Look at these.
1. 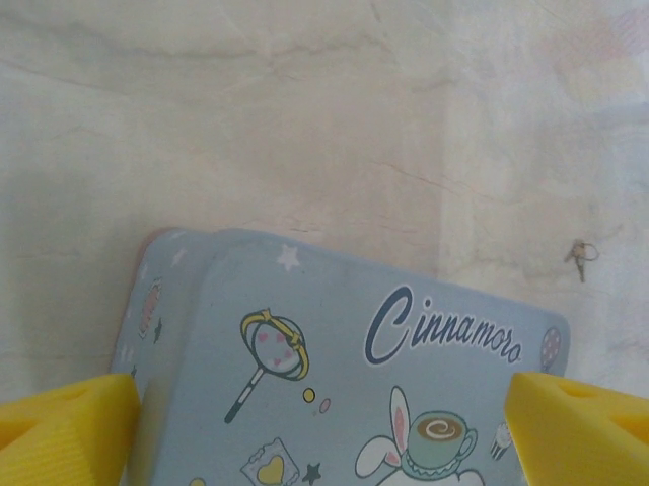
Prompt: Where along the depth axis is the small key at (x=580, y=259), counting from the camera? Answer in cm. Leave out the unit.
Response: 34.5

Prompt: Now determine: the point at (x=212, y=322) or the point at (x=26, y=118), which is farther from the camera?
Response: point at (x=26, y=118)

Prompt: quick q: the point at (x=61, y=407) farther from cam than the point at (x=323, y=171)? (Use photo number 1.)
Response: no

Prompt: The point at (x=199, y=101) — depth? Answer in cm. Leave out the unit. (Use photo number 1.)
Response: 15.2

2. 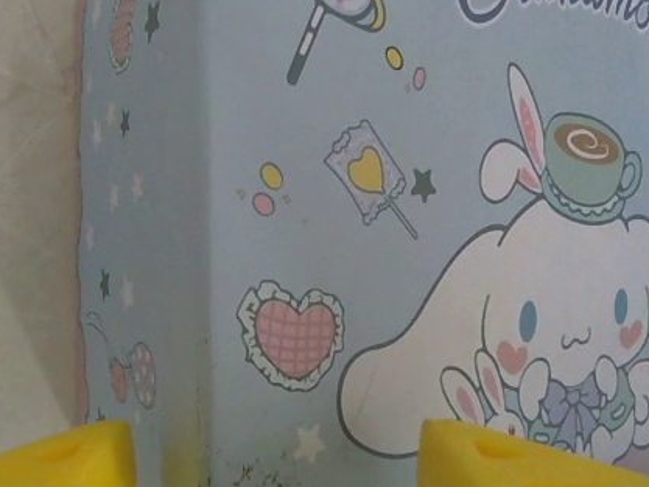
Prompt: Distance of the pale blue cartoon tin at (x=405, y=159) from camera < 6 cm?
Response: no

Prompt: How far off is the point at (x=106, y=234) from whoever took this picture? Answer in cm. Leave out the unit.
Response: 12.0

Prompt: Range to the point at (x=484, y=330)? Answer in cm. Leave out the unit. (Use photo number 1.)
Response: 13.6

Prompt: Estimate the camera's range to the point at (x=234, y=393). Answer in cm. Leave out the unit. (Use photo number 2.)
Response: 8.2

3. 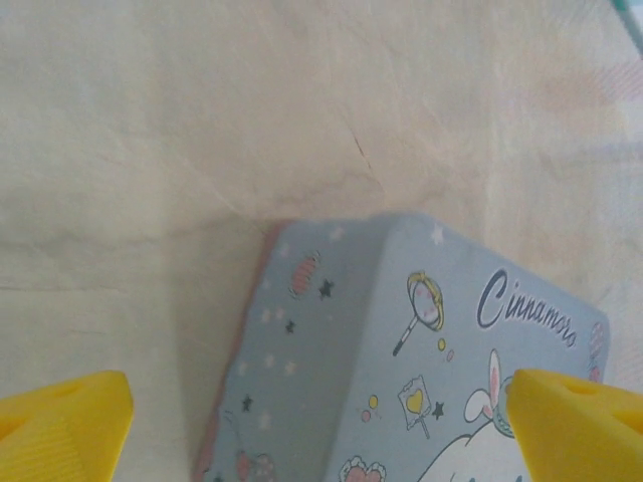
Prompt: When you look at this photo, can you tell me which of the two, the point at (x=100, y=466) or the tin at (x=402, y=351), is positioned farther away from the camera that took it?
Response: tin at (x=402, y=351)

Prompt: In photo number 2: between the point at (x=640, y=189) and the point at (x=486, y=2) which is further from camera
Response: point at (x=640, y=189)

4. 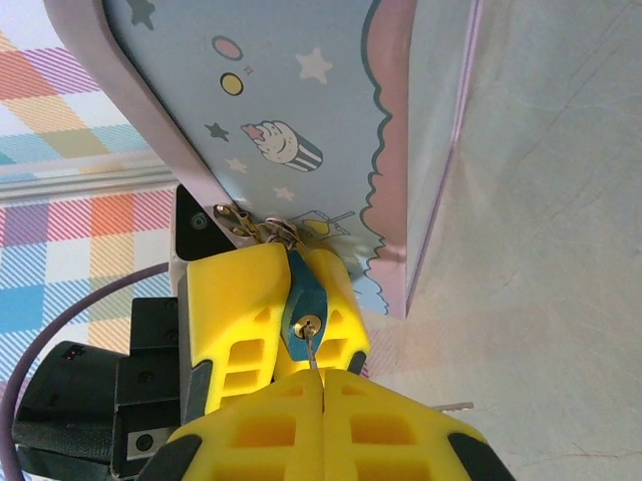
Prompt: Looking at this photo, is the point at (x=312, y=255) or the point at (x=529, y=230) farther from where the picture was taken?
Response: point at (x=529, y=230)

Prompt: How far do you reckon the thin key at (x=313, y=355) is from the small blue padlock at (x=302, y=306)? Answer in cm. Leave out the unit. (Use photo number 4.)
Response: 1.7

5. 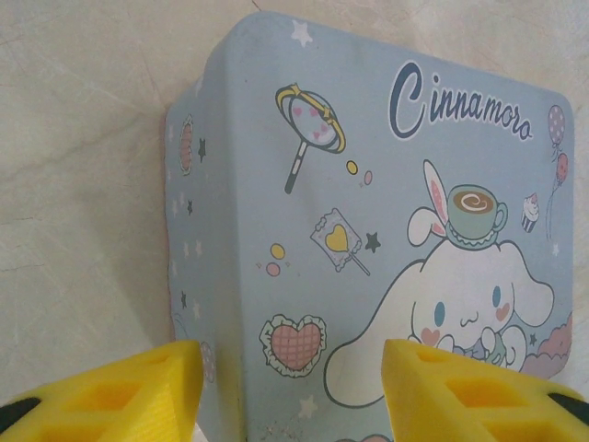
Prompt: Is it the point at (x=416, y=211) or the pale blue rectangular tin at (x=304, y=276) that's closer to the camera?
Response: pale blue rectangular tin at (x=304, y=276)

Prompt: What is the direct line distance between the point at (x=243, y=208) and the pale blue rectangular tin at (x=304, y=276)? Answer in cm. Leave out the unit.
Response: 2.3

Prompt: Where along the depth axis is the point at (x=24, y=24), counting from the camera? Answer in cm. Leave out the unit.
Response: 12.0

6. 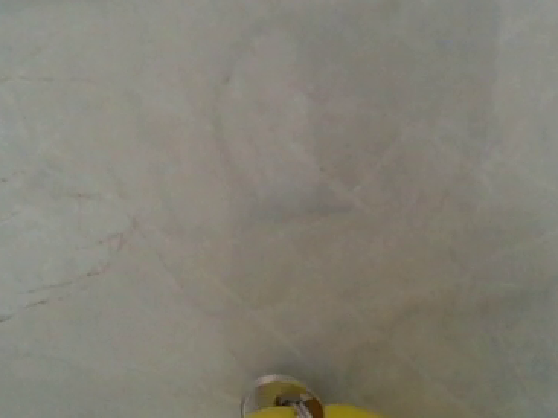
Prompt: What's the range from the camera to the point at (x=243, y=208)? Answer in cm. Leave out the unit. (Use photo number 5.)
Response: 8.1

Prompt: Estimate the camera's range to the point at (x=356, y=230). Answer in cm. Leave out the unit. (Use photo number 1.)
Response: 20.0

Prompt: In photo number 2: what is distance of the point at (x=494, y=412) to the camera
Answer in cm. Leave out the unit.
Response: 11.8

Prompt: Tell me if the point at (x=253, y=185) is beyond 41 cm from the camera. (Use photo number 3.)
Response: no

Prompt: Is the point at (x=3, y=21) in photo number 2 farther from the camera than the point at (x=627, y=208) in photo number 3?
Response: no

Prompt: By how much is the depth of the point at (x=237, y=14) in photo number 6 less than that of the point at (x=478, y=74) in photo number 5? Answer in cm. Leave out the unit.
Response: 4.3

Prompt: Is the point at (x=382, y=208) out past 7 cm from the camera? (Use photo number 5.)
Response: yes

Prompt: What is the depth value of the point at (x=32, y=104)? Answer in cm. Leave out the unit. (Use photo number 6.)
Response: 9.4

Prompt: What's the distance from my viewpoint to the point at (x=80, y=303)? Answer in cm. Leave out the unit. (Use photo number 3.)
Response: 13.3

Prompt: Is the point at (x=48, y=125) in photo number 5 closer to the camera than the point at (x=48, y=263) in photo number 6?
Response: no

